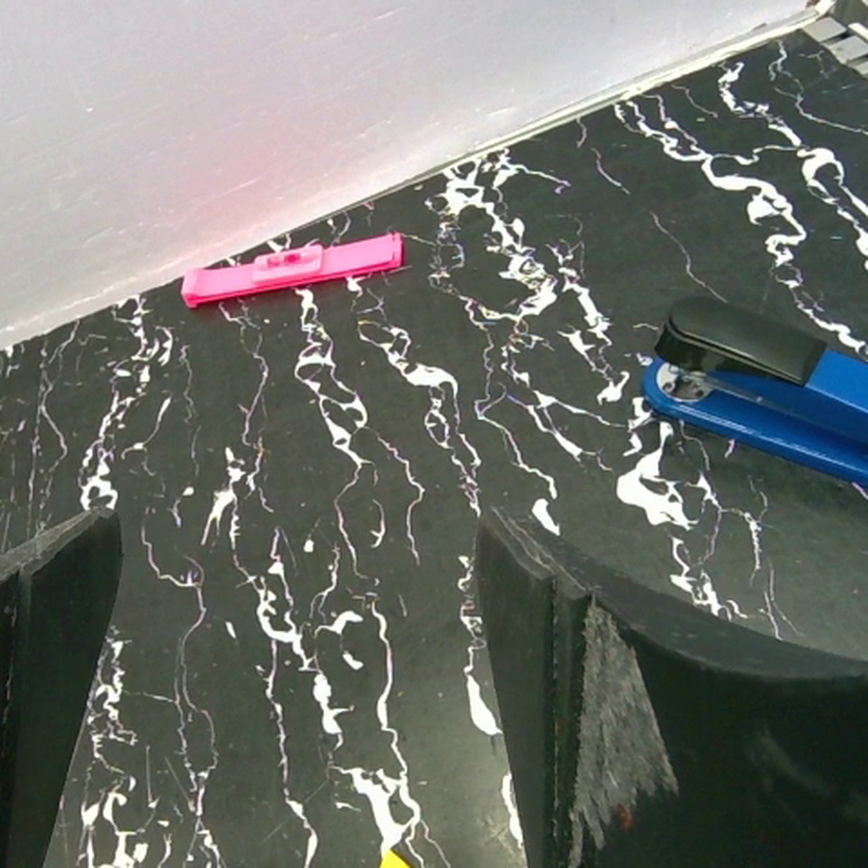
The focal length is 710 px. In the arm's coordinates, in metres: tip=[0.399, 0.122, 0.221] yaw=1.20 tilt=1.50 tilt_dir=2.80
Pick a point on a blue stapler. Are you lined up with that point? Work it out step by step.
Blue stapler: pixel (751, 378)
Going straight down, the gripper lands at: (469, 735)
Error right in the picture ≈ 0.146 m
Error up in the picture ≈ 0.124 m
Picture right, in the arm's axes = (cos(yaw), sin(yaw)) = (cos(1.20), sin(1.20)) = (0.362, 0.932)
Picture up, in the arm's axes = (-sin(yaw), cos(yaw)) = (-0.932, 0.362)
Move = error right · picture right + error up · picture up = 0.146 · (0.362, 0.932) + 0.124 · (-0.932, 0.362) = (-0.063, 0.181) m
New position = tip + move = (0.399, 0.122) + (-0.063, 0.181) = (0.336, 0.303) m
Distance to move = √((-0.063)² + 0.181²) = 0.192 m
Lined up (within 0.02 m)? 0.192 ≥ 0.02, so no
